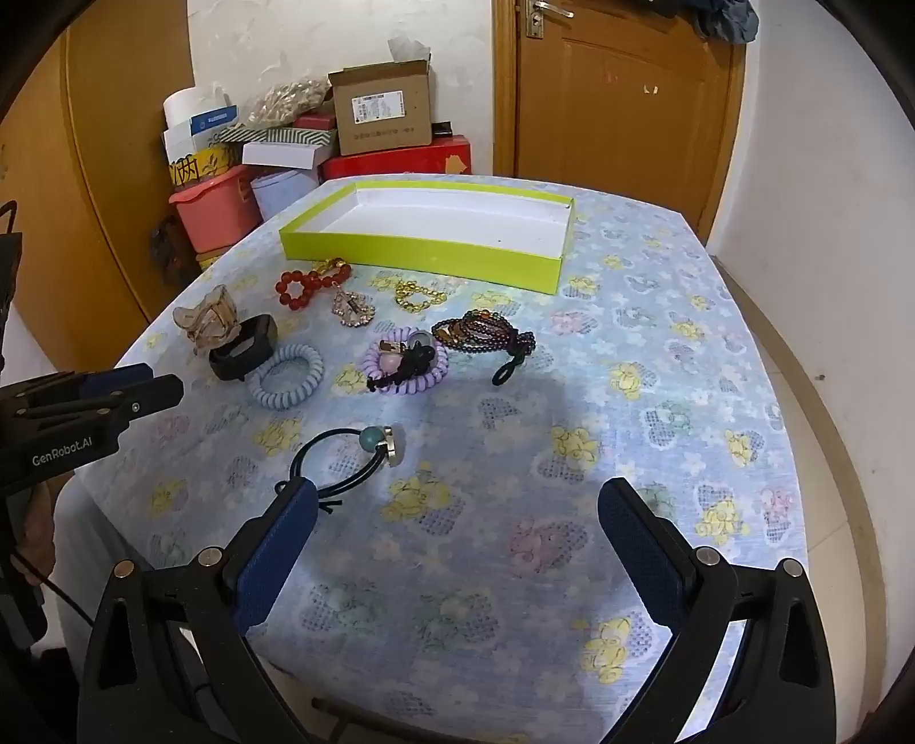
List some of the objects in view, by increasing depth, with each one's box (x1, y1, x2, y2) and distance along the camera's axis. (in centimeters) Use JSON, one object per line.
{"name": "black cord bracelet", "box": [274, 426, 396, 514], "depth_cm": 17.2}
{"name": "light blue coil bracelet", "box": [248, 344, 324, 410], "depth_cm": 19.5}
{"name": "black cord bracelet", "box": [367, 342, 436, 392], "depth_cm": 19.6}
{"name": "black wristband", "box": [209, 314, 278, 381], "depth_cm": 20.3}
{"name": "beige hair claw clip", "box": [173, 284, 241, 354], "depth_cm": 20.4}
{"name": "purple coil hair tie", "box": [359, 327, 449, 395], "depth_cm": 21.0}
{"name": "brown beaded bracelet", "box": [432, 310, 536, 386], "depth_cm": 22.4}
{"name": "red beaded bracelet", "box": [275, 258, 352, 310], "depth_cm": 27.0}
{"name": "gold bracelet", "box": [395, 280, 448, 314], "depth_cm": 27.2}
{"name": "green white box lid", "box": [279, 180, 574, 294], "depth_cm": 32.8}
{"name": "red box", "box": [291, 110, 336, 130], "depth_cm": 64.2}
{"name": "brown cardboard box", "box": [329, 60, 432, 156], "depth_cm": 67.0}
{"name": "pink plastic bin", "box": [169, 165, 262, 253], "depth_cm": 69.4}
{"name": "red box", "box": [320, 136, 471, 180], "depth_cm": 78.8}

